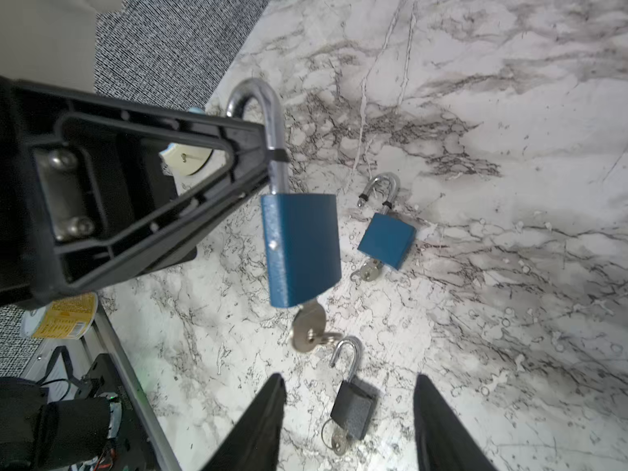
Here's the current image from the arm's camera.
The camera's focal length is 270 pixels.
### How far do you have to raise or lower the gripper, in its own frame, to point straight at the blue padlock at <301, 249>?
4.3 cm up.

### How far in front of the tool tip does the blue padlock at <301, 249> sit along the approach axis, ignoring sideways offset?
~1.6 cm.

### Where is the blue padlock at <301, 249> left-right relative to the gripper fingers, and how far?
1.5 cm left.

